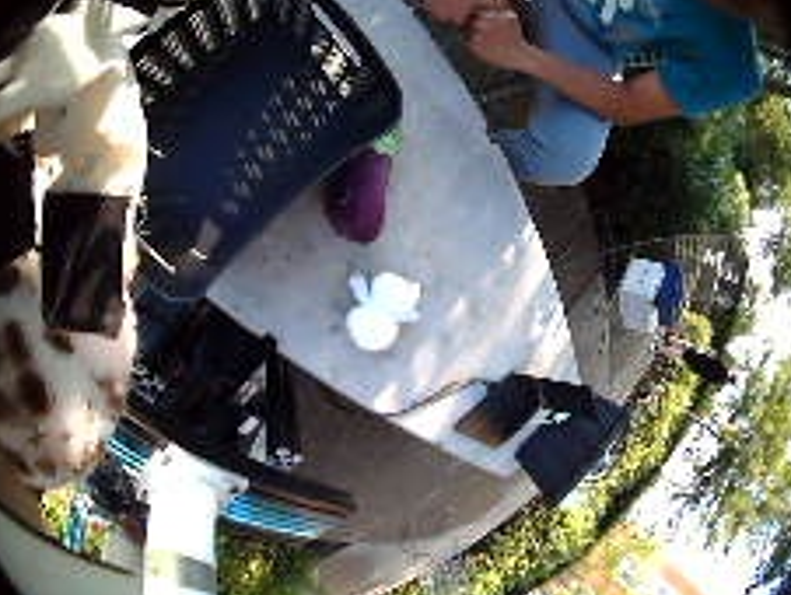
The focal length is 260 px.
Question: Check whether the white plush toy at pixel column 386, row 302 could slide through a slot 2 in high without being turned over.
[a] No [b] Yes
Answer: a

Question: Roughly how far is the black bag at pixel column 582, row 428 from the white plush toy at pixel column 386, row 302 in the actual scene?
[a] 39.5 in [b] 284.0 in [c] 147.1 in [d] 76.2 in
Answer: a

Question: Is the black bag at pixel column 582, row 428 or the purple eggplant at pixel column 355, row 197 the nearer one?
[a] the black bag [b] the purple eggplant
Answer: b

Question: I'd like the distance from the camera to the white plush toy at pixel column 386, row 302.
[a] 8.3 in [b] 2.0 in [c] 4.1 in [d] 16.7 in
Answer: d

